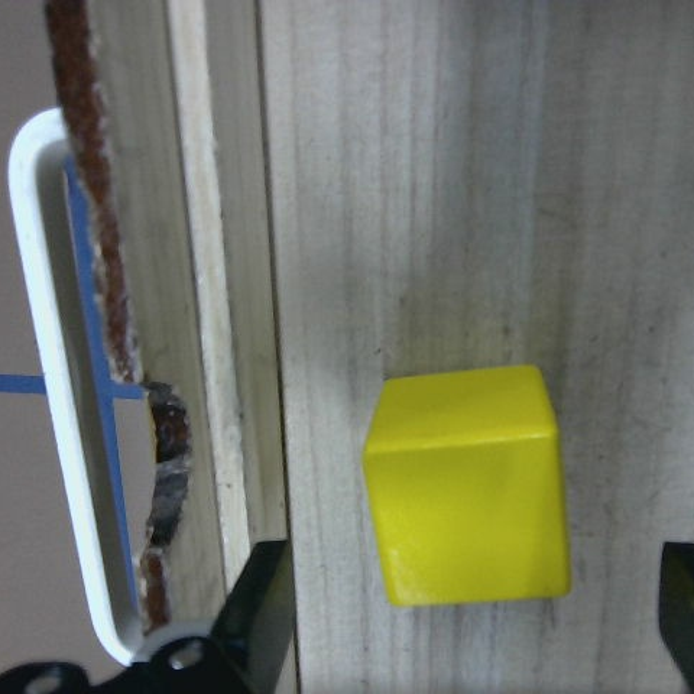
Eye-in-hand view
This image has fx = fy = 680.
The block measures 5 centimeters across.
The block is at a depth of 17 centimeters.
